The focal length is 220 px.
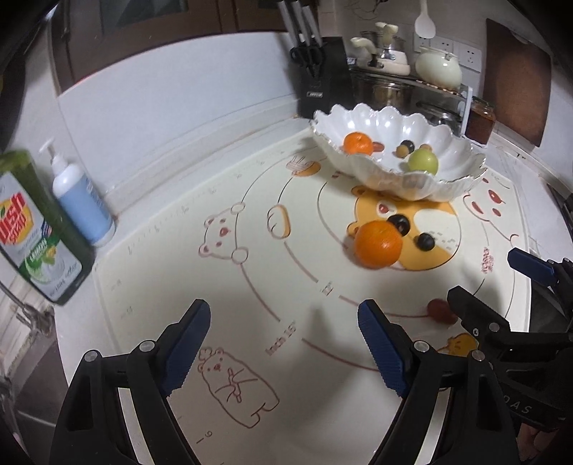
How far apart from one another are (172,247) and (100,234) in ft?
0.472

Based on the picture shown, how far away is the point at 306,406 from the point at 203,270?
0.520 ft

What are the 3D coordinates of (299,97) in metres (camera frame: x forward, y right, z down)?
(0.510, 0.044, -0.403)

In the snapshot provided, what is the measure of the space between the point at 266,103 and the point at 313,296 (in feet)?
1.556

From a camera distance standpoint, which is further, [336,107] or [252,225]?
[336,107]

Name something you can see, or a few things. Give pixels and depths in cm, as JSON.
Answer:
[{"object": "red date", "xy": [439, 309], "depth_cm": 14.3}, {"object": "white scalloped bowl", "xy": [358, 122], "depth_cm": 35.6}]

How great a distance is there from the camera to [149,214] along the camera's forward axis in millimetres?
292

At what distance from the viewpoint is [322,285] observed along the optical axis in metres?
0.191

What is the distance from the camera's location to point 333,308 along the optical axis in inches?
6.89

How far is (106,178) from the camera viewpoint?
272 mm

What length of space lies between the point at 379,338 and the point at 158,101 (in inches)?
17.08

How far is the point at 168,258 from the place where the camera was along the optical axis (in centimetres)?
22.9

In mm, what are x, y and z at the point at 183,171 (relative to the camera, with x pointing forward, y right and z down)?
(368, -188, -134)

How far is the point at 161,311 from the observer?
0.184 metres

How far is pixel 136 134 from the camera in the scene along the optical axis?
281 mm

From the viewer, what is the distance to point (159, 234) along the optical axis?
0.848 feet

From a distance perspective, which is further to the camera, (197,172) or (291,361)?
(197,172)
